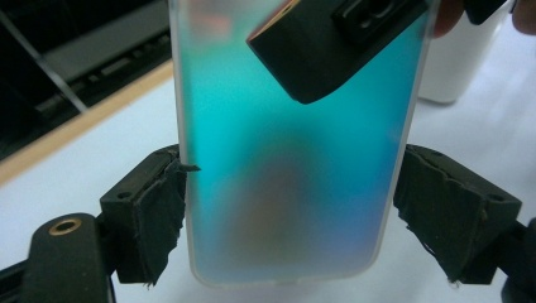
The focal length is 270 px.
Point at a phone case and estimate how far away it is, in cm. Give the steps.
Pixel: (291, 187)
Edge pixels: (180, 143), (403, 143)
Apparent size = 403 - 180 = 223 px
True size ~ 6.9 cm
Depth = focal length * true size / apparent size = 270 * 6.9 / 223 = 8.4 cm
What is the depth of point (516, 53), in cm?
30.5
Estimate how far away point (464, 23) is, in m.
0.208
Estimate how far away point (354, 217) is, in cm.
9.6
